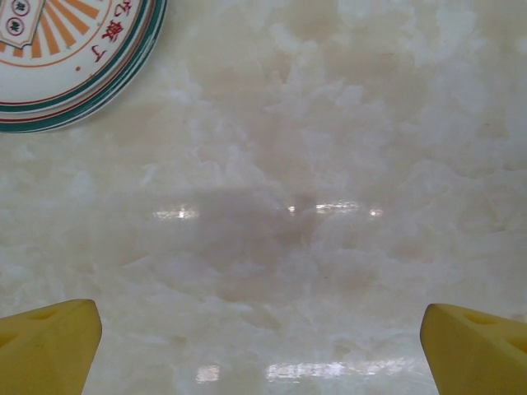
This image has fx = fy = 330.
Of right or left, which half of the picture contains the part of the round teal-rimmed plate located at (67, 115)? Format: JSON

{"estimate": "left"}

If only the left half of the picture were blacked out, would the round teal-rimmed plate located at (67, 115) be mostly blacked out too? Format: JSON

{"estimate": "yes"}

